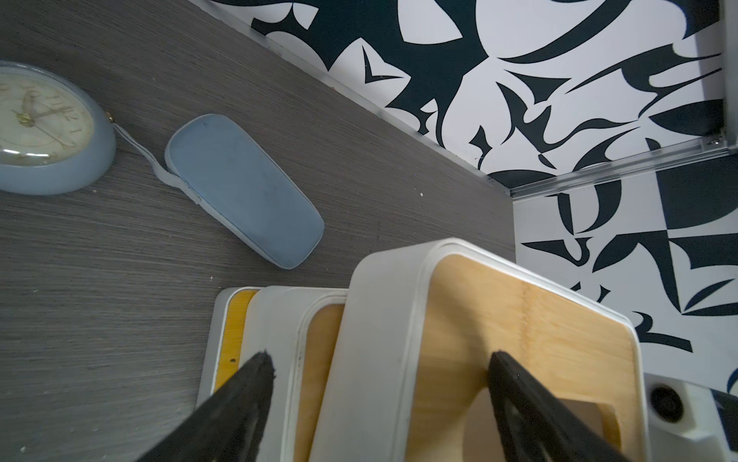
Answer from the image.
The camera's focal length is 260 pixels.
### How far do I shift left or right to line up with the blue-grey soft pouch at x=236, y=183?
left 145 millimeters

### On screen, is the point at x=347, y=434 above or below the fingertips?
below

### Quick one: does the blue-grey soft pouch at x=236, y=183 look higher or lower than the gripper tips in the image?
higher

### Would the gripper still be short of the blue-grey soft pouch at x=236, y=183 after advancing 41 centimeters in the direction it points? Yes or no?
no

